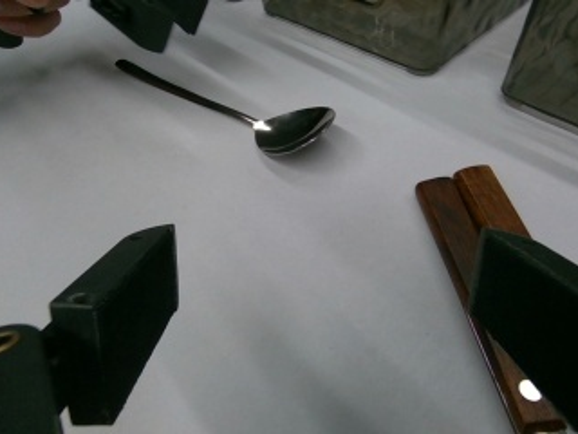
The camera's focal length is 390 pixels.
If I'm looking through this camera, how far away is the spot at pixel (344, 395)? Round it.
13 cm.

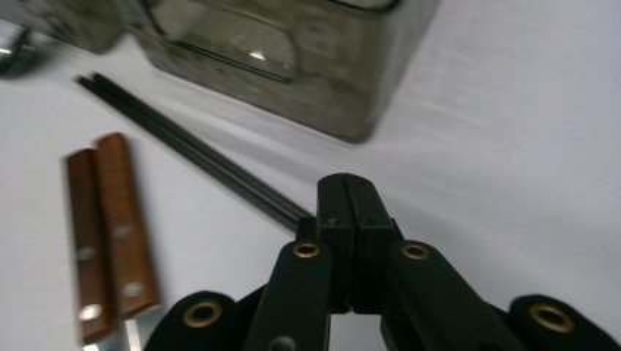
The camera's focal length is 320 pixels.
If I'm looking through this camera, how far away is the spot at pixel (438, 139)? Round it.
16 cm.

